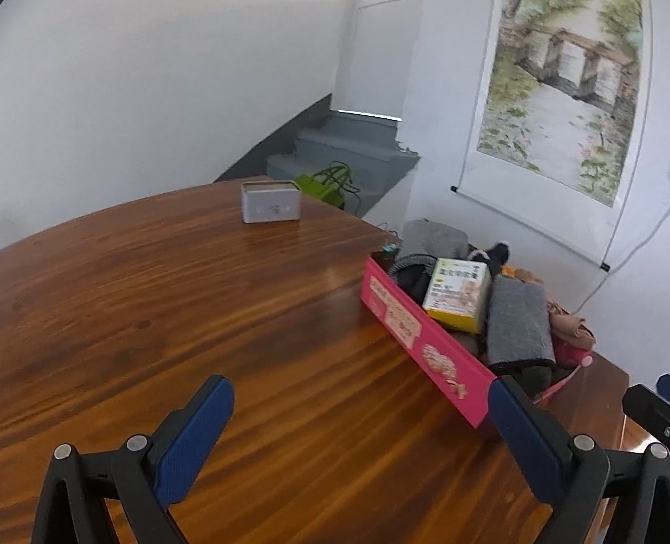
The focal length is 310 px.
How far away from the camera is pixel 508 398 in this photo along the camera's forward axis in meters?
0.081

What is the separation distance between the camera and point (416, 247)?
29.9 cm

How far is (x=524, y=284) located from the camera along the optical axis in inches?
8.73

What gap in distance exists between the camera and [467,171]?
124.0 centimetres

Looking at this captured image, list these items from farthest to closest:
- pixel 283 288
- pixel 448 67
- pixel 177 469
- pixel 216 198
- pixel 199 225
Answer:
pixel 448 67, pixel 216 198, pixel 199 225, pixel 283 288, pixel 177 469

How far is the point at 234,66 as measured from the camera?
1477 mm

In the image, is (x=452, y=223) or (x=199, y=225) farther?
(x=452, y=223)

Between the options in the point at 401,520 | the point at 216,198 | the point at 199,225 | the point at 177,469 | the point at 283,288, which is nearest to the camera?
the point at 177,469

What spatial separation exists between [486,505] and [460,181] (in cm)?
135.4

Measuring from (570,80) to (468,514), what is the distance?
1.312 m

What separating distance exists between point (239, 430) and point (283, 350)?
98 millimetres

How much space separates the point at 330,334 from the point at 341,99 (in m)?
2.075

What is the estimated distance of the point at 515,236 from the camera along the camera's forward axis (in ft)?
3.653

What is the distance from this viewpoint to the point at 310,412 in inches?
9.04

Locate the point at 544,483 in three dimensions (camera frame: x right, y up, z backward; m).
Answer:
(0.053, -0.054, -0.051)

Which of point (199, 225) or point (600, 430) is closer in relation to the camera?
point (600, 430)

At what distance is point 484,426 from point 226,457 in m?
0.205

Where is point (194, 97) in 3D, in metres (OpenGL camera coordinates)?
(-0.829, 1.017, -1.446)

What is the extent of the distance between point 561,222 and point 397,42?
1.376m

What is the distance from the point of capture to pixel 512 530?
0.133 m

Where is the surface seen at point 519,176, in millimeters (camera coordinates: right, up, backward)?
(730, 396, -1031)

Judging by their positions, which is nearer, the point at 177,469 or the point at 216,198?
the point at 177,469

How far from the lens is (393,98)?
158.1 centimetres
